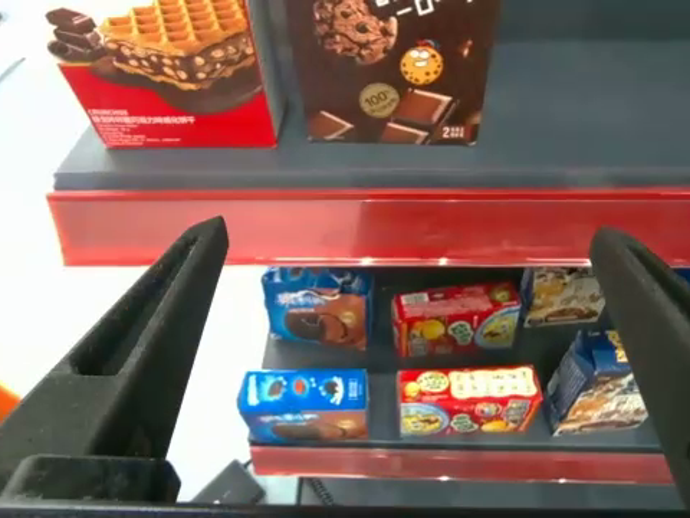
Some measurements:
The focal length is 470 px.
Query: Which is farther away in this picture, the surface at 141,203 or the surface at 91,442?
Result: the surface at 141,203
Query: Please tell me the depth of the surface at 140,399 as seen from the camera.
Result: roughly 0.083 m
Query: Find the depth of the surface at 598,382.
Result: roughly 0.441 m
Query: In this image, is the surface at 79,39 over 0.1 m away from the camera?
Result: yes
